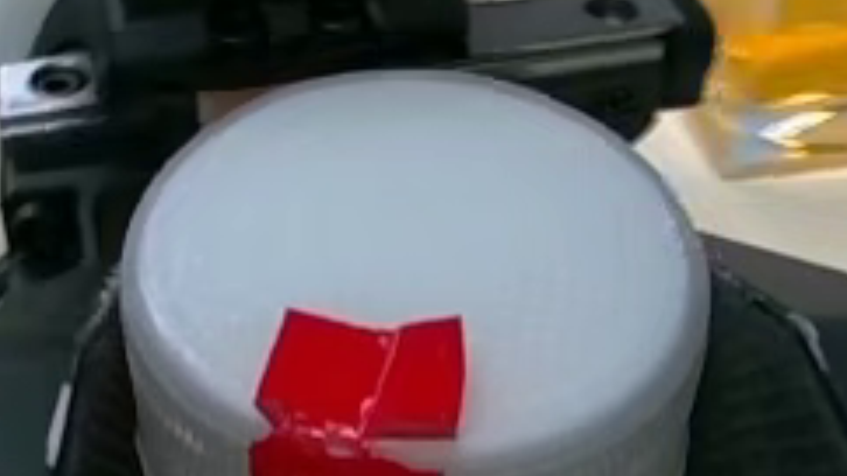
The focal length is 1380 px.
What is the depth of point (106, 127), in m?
0.12
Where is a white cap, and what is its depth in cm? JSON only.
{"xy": [358, 201], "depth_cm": 8.7}
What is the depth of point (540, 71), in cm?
13.2
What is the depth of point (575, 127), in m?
0.09
